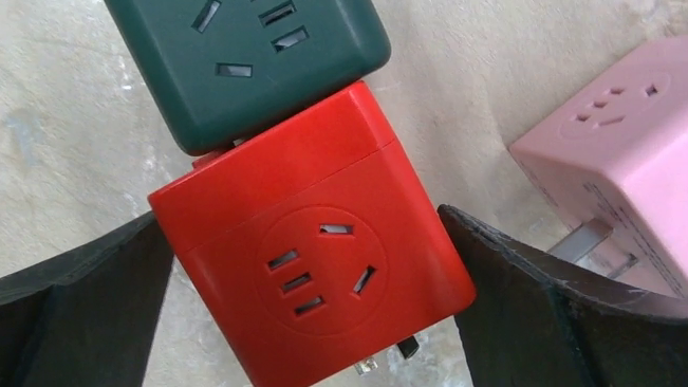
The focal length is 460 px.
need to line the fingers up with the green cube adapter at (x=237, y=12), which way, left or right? To reach the green cube adapter at (x=237, y=12), the hand has to go left.
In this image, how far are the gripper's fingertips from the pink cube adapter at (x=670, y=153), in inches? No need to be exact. The gap between the jaw tips and the pink cube adapter at (x=670, y=153) is about 4 inches.
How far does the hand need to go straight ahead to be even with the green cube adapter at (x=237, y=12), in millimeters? Counting only the direction the gripper points, the green cube adapter at (x=237, y=12) is ahead of the jaw tips by 7 millimeters.
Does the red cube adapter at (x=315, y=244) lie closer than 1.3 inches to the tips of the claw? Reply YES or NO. NO.
